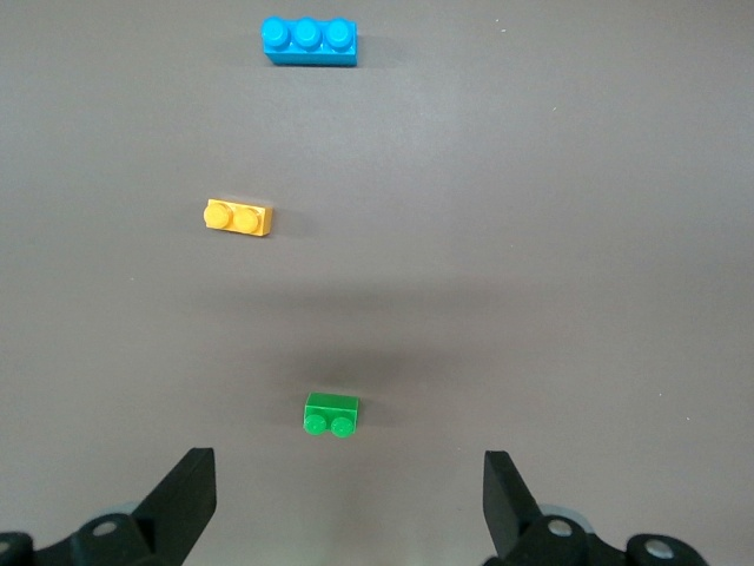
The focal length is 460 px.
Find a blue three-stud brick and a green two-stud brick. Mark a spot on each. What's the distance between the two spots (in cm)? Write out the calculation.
Blue three-stud brick: at (308, 40), depth ≈ 45.4 cm
Green two-stud brick: at (331, 415), depth ≈ 55.2 cm
Offset across the image ≈ 40.2 cm
Depth offset = 55.2 - 45.4 = 9.8 cm
Straight-line distance = √(offset across the image² + depth offset²) = √(40.2² + 9.8²) = 41.4 cm
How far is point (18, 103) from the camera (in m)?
0.507
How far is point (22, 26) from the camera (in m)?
0.490
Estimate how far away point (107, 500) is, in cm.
62.2
